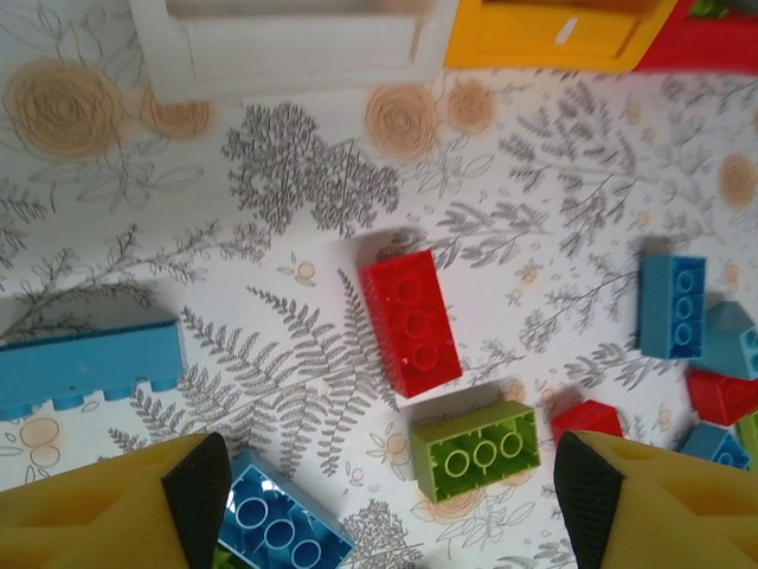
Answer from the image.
In reality, the lime green studded brick seen at (475,447) is 4 centimetres wide.
Side to side, the width of the red studded plastic brick seen at (409,321) is about 4 centimetres.
The red studded plastic brick seen at (409,321) lies at roughly 22 centimetres from the camera.
The range from the camera to the floral tabletop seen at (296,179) is 22 centimetres.
